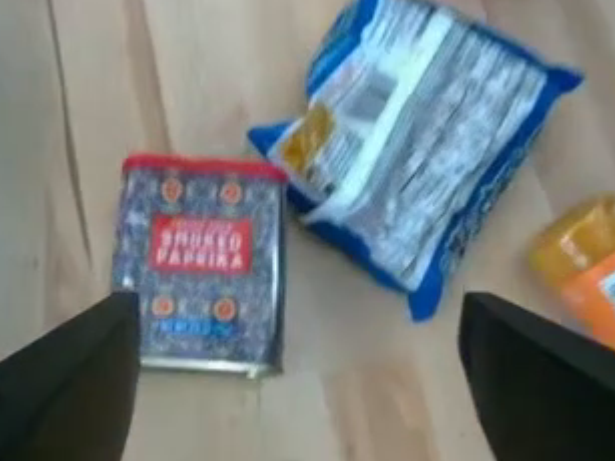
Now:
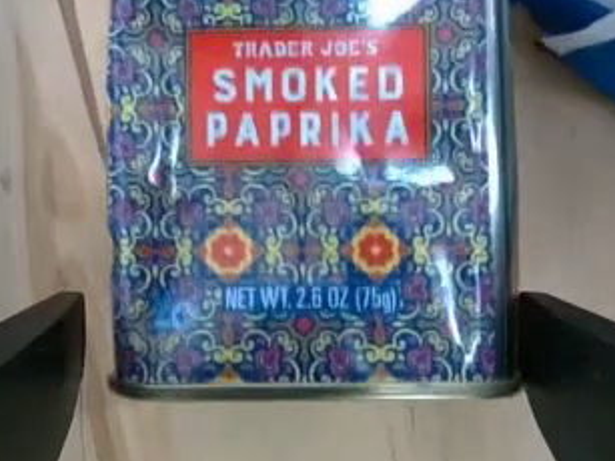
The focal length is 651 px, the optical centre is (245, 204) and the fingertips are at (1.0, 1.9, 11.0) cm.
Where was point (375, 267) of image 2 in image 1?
[223, 317]
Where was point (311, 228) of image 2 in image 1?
[198, 299]
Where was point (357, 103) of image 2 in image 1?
[221, 249]
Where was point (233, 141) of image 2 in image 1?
[168, 261]
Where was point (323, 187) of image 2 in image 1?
[204, 282]
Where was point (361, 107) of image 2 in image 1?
[223, 251]
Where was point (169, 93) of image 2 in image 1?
[143, 239]
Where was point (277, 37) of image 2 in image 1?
[190, 219]
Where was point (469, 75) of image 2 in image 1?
[267, 240]
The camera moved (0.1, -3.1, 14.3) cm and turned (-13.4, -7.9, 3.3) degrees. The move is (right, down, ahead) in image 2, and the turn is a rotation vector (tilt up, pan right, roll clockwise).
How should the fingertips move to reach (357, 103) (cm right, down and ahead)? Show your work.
Match in image 1: (221, 249)
Lens distortion: too large to triangulate
Estimated depth ≈ 9.7 cm
Right of the camera = (x − centre x) × depth / focal length = (357 − 245) × 9.7 / 651 = 1.7 cm
Down from the camera = (y − centre y) × depth / focal length = (103 − 204) × 9.7 / 651 = -1.5 cm
From the fingertips = (right, down, depth) − fingertips = (1.7, -1.5, 9.7) − (1.0, 1.9, 11.0) = (0.7, -3.4, -1.3) cm
Between the fingers? no
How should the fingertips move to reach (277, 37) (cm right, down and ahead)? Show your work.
Match in image 1: (190, 219)
Lens distortion: too large to triangulate
Estimated depth ≈ 9.8 cm
Right of the camera = (x − centre x) × depth / focal length = (277 − 245) × 9.8 / 651 = 0.5 cm
Down from the camera = (y − centre y) × depth / focal length = (37 − 204) × 9.8 / 651 = -2.5 cm
From the fingertips = (right, down, depth) − fingertips = (0.5, -2.5, 9.8) − (1.0, 1.9, 11.0) = (-0.5, -4.4, -1.2) cm
Between the fingers? no
